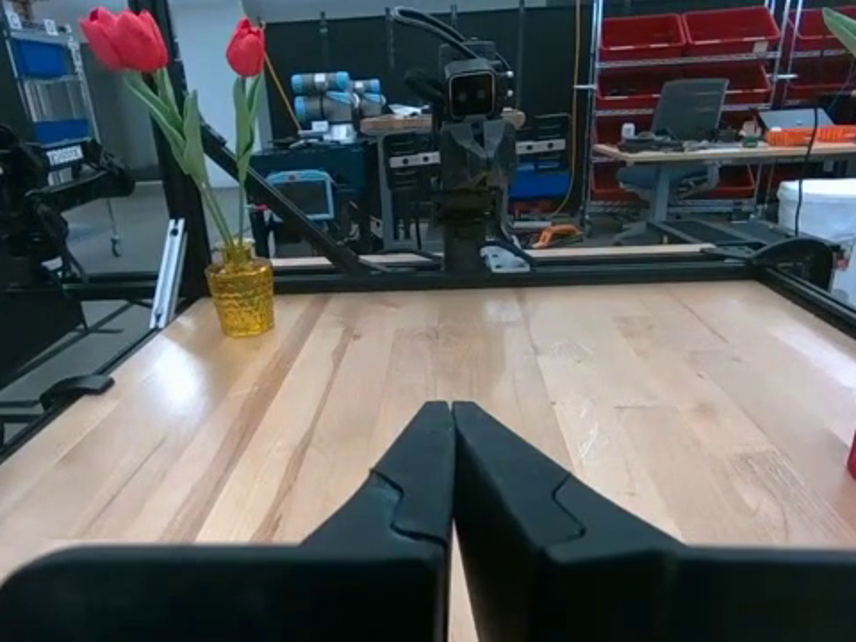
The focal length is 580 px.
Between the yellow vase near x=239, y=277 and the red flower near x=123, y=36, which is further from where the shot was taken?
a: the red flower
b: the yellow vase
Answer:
b
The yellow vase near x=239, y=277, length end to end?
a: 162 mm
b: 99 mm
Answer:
b
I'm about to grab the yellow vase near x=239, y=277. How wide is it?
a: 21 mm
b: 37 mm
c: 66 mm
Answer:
c
